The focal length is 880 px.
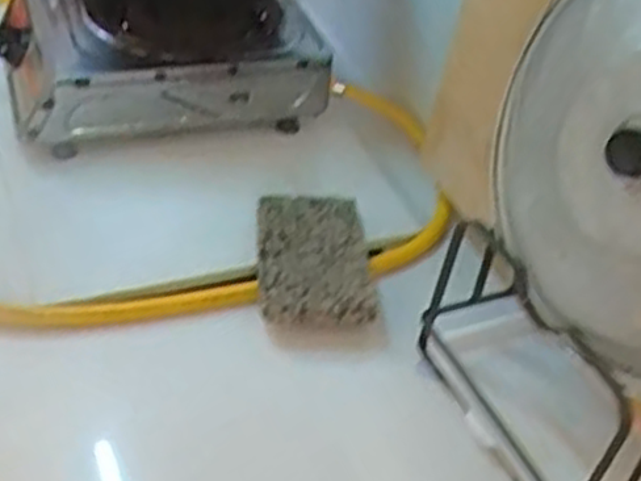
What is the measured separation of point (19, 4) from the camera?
1.175 m

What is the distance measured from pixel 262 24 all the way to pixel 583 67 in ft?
1.787

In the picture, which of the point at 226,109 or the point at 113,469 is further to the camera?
the point at 226,109

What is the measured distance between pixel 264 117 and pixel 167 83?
13.5 cm

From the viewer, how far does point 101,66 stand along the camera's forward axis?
3.270 ft

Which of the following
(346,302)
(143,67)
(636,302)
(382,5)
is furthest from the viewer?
(382,5)

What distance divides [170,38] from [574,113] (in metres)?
0.567

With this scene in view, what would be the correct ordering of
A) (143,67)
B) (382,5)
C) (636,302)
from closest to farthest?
(636,302) < (143,67) < (382,5)

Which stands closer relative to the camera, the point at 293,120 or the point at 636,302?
the point at 636,302

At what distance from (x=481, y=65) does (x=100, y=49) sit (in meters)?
0.431

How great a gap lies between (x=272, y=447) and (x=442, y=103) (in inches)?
16.13

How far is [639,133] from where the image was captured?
59.0 cm

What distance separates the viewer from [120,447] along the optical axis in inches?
34.00

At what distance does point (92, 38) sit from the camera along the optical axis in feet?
3.425

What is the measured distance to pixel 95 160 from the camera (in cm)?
105.4

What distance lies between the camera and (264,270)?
87.8 centimetres

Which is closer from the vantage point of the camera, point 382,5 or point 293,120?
point 293,120

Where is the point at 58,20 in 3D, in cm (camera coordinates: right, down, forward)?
(-32.9, -27.6, 111.7)

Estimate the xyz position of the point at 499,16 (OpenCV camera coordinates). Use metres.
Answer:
(0.179, -0.223, 0.888)

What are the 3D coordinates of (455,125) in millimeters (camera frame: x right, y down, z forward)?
(145, -124, 960)

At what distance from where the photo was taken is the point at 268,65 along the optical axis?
3.449ft

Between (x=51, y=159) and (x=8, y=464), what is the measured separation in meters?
0.356

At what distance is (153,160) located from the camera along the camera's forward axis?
1084 millimetres
